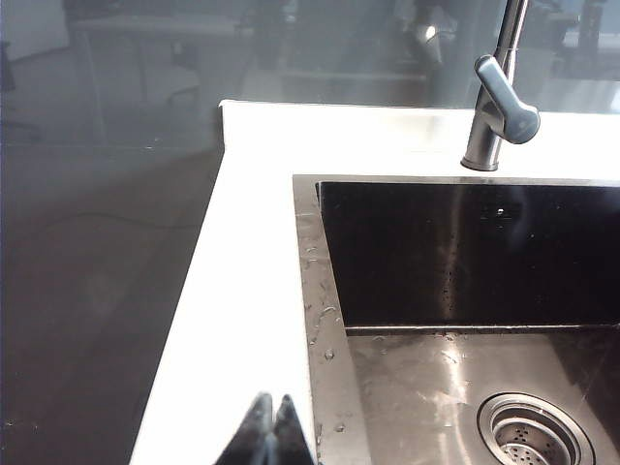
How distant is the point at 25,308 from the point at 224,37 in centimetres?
52.7

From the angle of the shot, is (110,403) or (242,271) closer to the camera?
(242,271)

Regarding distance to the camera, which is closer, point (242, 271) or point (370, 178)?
point (242, 271)

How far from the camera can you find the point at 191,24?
546 millimetres

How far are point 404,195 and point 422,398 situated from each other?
22.8cm

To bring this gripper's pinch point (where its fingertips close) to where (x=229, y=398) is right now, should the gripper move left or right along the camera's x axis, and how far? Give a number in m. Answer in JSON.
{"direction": "left", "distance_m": 0.034}

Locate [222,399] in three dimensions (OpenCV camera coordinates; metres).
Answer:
(-0.046, 0.080, 0.212)

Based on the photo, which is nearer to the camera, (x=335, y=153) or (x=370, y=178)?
(x=370, y=178)

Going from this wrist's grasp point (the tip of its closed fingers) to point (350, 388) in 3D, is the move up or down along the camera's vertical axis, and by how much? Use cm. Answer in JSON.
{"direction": "down", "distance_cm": 3.9}

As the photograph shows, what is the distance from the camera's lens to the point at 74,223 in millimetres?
646

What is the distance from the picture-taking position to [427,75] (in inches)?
23.60

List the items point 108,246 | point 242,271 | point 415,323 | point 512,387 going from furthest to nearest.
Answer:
point 108,246 > point 415,323 > point 512,387 > point 242,271

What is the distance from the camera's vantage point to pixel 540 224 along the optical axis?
0.532 metres

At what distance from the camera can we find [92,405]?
814 millimetres

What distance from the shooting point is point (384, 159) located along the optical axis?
591 mm

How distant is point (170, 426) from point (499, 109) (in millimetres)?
453

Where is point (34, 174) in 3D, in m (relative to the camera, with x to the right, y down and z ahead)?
(-0.393, -0.081, 0.611)

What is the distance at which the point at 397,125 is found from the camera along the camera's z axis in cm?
60.9

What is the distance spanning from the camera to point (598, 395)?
50.5 cm

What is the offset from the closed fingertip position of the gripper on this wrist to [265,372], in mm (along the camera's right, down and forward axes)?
(-18, 34, 135)

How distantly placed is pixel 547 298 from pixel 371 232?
0.864 feet

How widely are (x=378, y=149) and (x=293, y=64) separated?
0.535ft

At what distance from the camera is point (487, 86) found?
1.549 ft

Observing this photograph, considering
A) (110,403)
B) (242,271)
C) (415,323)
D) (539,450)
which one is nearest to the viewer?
(242,271)

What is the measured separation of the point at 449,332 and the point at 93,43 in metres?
0.584

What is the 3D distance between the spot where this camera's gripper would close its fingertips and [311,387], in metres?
0.129

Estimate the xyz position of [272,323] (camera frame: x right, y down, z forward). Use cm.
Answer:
(-2.8, 5.5, 26.8)
